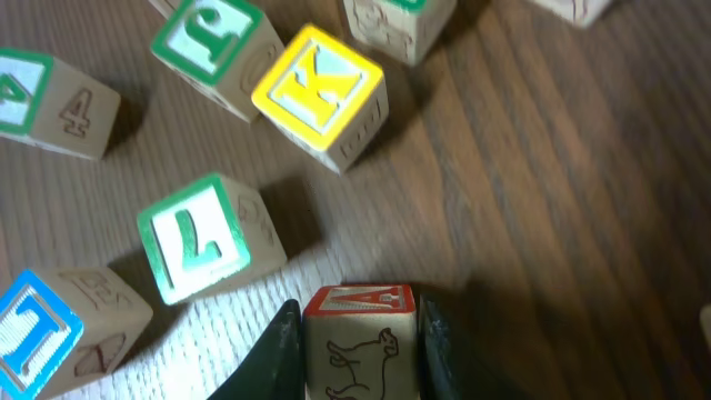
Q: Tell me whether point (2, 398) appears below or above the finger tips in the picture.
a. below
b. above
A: a.
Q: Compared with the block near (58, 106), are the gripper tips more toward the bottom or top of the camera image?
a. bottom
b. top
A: a.
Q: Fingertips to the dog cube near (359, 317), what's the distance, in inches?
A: 0.4 inches
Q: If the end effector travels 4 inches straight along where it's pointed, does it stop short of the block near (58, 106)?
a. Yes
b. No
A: b.
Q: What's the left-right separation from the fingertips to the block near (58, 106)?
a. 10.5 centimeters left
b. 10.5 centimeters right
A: a.
